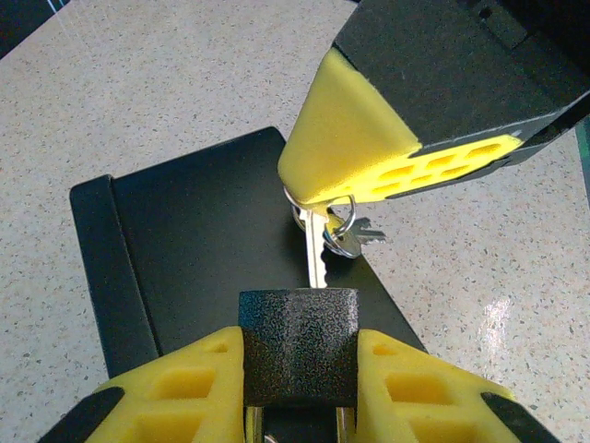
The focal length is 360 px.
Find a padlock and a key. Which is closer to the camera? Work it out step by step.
Padlock: pixel (297, 342), depth ≈ 8.5 cm
Key: pixel (315, 254), depth ≈ 10.7 cm
Compare the depths: 8.5 < 10.7
Answer: padlock
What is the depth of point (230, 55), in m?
0.47
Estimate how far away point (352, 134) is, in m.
0.09
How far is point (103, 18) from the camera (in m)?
0.51
